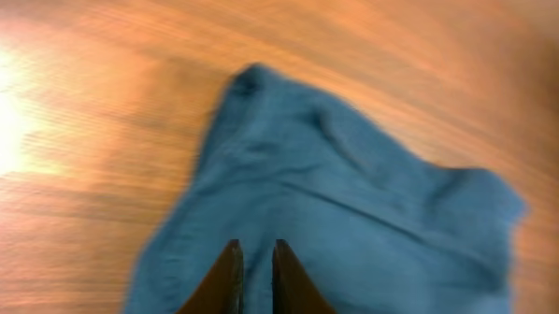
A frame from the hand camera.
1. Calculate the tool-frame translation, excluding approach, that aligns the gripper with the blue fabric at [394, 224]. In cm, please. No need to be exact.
14 cm right; 13 cm down
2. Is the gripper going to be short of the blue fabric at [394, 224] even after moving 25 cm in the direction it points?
no
